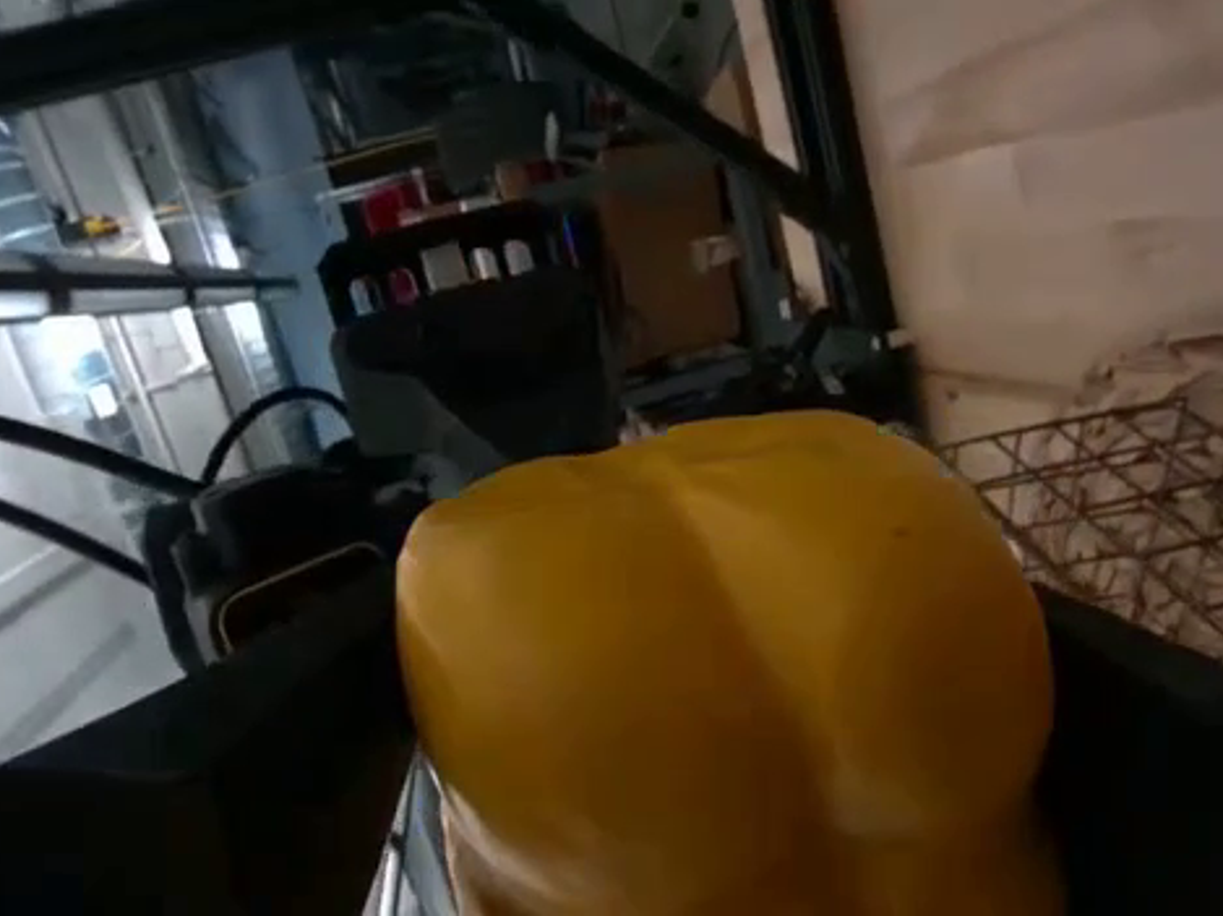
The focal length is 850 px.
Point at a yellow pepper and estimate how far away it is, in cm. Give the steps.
Position in the image: (726, 645)
Edges: (402, 664), (1046, 664)
Span in pixels = 1046 - 402 = 644 px
Real span ≈ 5.9 cm
Distance from the camera = focal length · real span / span in pixels = 850 · 5.9 / 644 = 7.8 cm
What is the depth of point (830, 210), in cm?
58.8
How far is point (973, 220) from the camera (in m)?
0.485
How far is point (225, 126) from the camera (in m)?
4.579
